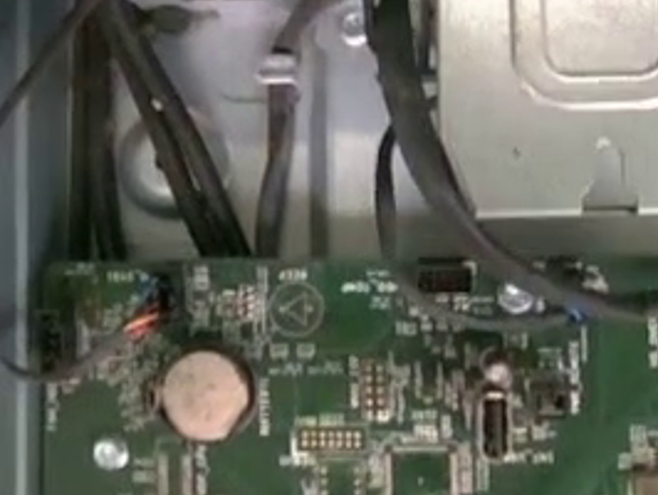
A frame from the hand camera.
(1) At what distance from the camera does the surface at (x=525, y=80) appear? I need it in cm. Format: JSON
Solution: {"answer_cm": 14.2}
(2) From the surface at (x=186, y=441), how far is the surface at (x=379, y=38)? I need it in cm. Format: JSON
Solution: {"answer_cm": 11.5}
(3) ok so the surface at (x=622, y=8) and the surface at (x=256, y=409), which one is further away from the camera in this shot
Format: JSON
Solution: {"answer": "surface at (x=256, y=409)"}
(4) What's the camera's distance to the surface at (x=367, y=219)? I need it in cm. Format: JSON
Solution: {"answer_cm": 24.0}
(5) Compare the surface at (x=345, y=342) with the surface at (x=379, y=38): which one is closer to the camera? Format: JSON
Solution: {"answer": "surface at (x=379, y=38)"}
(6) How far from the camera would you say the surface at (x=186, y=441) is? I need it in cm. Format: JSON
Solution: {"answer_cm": 23.3}
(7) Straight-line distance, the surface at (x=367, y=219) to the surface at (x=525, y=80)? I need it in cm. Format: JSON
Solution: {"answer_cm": 10.2}
